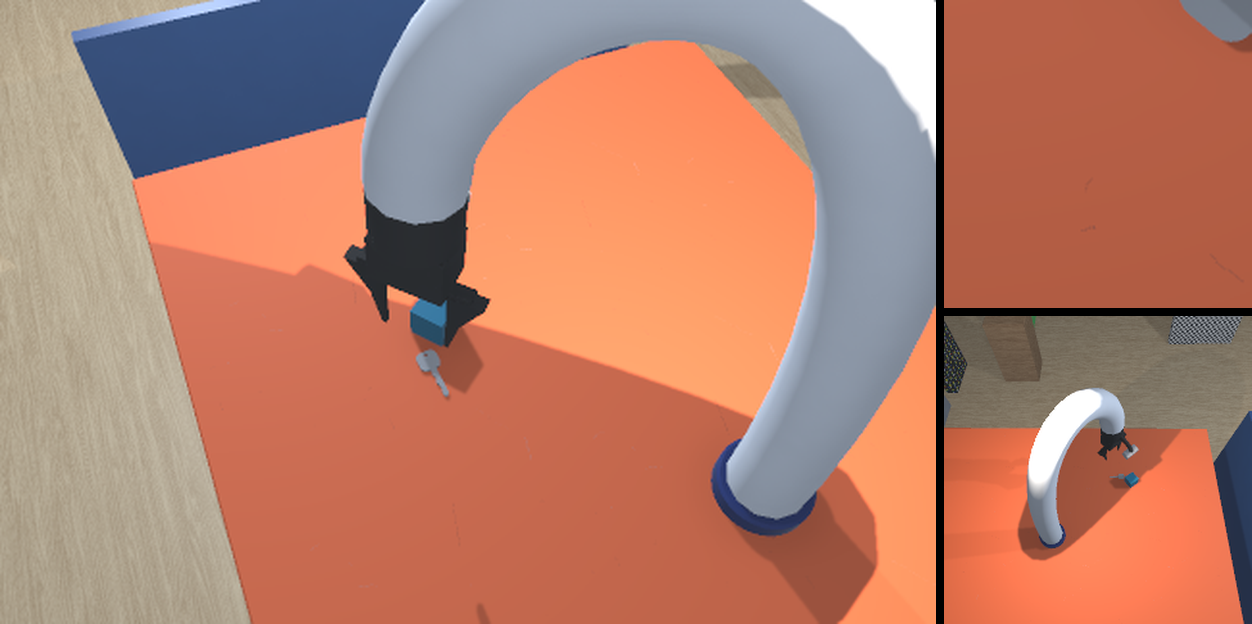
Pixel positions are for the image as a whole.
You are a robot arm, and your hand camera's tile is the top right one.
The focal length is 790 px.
What's the distance to the point at (1150, 216) from the camera position? Answer in a sentence. Answer: The picture puts the point at (1150, 216) at a depth of 218 millimetres.
Between the point at (1144, 103) and the point at (1075, 242), how far is it? Answer in a sentence. Answer: The distance from the point at (1075, 242) to the point at (1144, 103) is 45 millimetres.
Range to the point at (1166, 164)? Tell me briefly. Answer: The depth at the point at (1166, 164) is 212 millimetres.
Estimate depth: the point at (1075, 242). Answer in a sentence. Answer: The point at (1075, 242) lies at roughly 224 millimetres from the camera.
In the actual world, the point at (1166, 164) is how far from the point at (1150, 216)? Answer in a sentence. Answer: The Euclidean distance from the point at (1166, 164) to the point at (1150, 216) measures 16 millimetres.
For this image, determine the depth of the point at (1144, 103). Answer in a sentence. Answer: The z-distance from the camera to the point at (1144, 103) is 208 millimetres.
